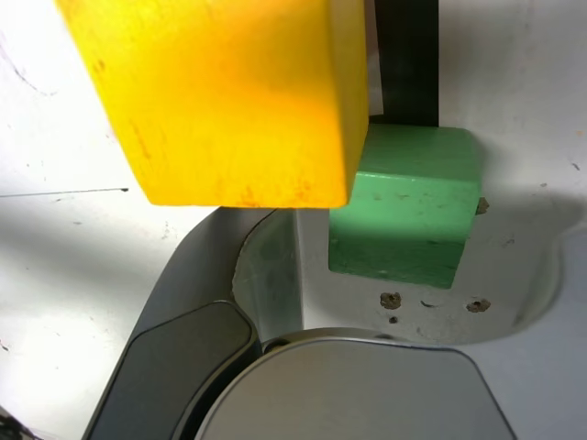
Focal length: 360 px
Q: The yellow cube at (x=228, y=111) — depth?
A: 5.6 centimeters
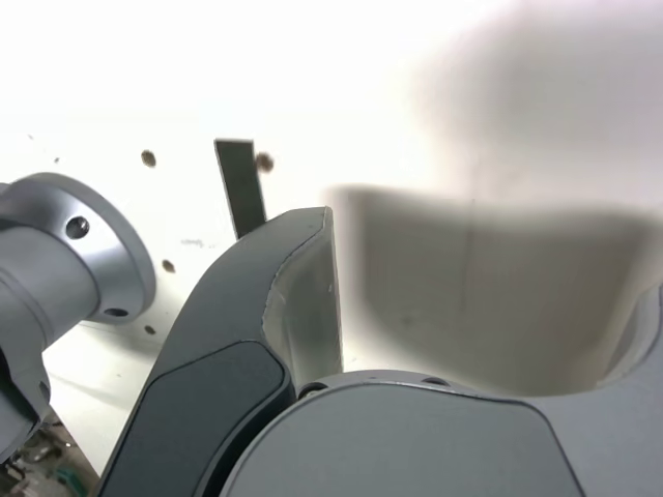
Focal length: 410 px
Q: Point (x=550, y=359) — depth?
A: 18.2 centimeters
